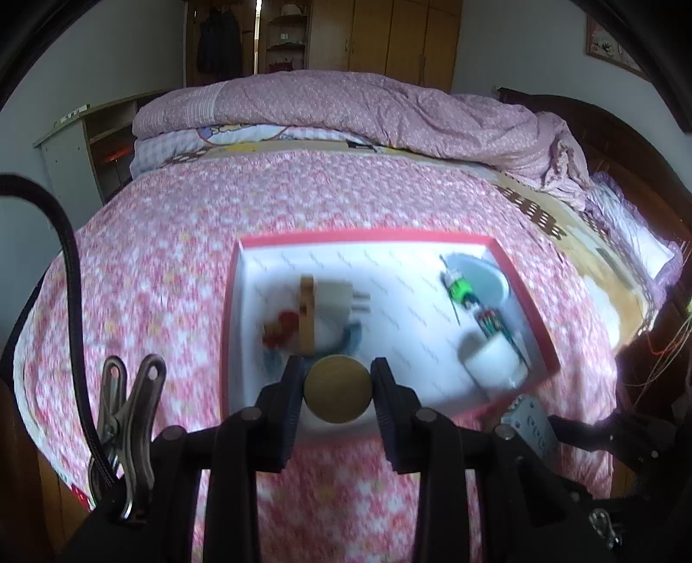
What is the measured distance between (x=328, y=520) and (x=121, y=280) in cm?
29.5

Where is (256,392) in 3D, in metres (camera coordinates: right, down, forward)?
(-0.057, 0.069, 0.177)

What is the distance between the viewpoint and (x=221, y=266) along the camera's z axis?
0.243 meters

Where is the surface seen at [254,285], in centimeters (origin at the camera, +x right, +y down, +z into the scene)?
(-7.3, -1.0, 23.3)

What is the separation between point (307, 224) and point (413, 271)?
12.8 cm

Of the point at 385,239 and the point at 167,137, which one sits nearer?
the point at 385,239

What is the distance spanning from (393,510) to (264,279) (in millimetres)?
218

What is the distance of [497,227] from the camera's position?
0.343m

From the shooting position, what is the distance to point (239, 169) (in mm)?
429

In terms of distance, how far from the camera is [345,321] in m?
0.203

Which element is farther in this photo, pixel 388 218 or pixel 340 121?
pixel 340 121

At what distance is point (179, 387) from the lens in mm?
173

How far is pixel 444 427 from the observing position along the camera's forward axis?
0.071 metres

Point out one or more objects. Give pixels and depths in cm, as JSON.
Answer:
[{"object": "plate", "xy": [488, 280], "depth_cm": 22.0}, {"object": "pink flowered bedspread", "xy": [172, 224], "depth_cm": 27.2}, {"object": "white jar", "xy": [493, 362], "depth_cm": 17.2}, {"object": "rumpled quilt", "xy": [367, 104], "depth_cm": 63.1}, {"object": "wooden block", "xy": [307, 321], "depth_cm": 19.8}, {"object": "white plug", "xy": [335, 295], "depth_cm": 20.3}]

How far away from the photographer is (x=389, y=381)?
0.333ft

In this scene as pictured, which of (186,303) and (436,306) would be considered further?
(436,306)

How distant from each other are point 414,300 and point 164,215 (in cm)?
33.4

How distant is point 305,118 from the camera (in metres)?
0.609
